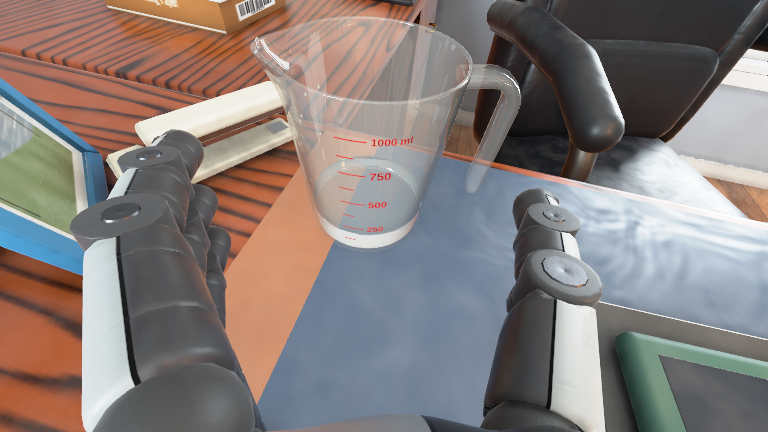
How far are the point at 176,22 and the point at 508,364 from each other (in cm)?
73.1

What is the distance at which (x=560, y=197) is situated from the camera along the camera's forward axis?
319mm

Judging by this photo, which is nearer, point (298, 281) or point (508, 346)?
point (508, 346)

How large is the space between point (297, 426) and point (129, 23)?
0.712 m

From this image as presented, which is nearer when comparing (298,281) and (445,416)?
(445,416)

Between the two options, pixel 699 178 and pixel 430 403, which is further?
pixel 699 178

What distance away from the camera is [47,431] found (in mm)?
167

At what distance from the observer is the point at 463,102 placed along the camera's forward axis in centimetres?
168.1

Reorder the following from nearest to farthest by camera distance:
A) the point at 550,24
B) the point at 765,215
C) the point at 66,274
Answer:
the point at 66,274
the point at 550,24
the point at 765,215

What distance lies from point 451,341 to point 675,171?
2.763 feet

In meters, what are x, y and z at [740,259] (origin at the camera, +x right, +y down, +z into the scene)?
(0.339, 0.041, 0.282)

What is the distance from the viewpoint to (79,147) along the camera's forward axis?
0.280m

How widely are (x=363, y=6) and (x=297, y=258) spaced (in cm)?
67.7

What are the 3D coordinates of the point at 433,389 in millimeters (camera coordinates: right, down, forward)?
(32, 113, 193)

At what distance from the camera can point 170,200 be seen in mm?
78

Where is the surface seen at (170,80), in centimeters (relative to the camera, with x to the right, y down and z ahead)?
(-30.0, -19.0, 41.6)

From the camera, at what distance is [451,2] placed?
1.356 meters

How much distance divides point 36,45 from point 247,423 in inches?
28.28

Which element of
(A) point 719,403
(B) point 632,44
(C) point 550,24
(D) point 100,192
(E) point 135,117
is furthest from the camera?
(B) point 632,44

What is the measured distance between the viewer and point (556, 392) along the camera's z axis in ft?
0.195

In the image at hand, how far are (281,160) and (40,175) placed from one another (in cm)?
17.9

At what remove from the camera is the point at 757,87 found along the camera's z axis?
1.278m

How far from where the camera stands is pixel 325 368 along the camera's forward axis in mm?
197
